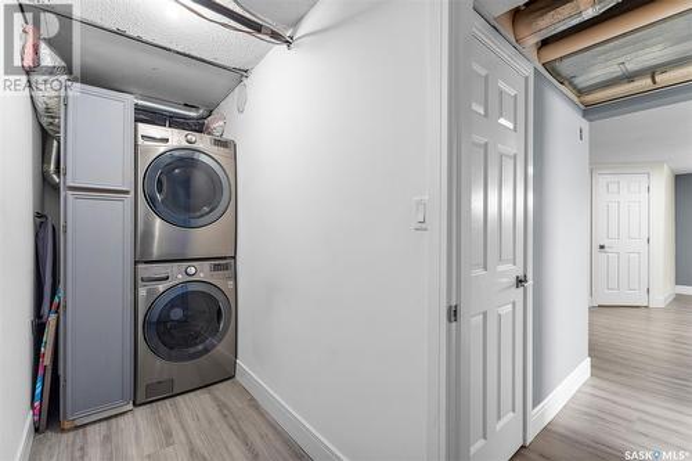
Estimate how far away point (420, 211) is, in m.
1.21
